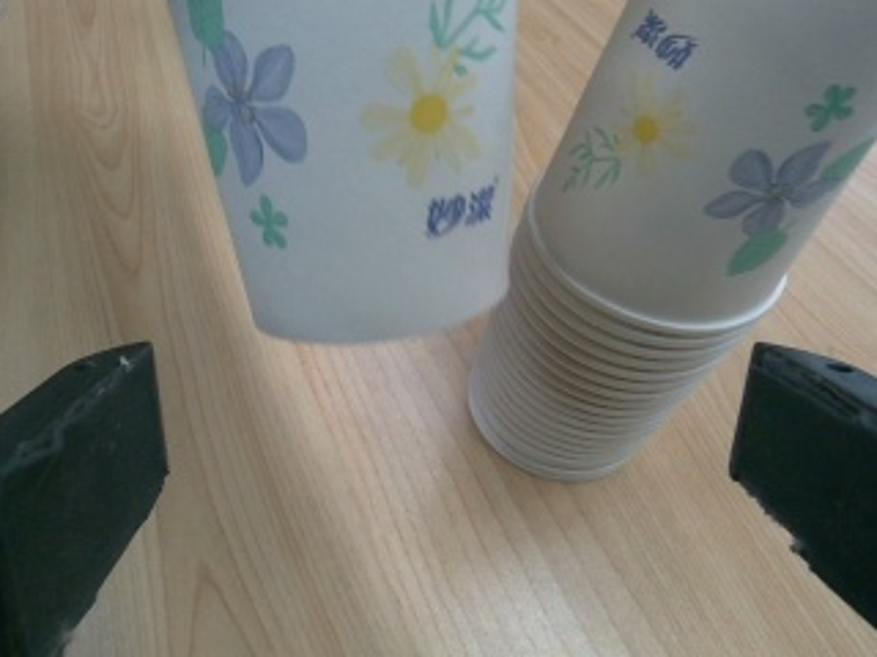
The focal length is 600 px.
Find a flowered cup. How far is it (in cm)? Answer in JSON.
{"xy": [744, 97], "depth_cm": 10.7}
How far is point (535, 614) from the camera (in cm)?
19.7
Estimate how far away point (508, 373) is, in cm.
19.8
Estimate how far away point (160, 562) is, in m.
0.20
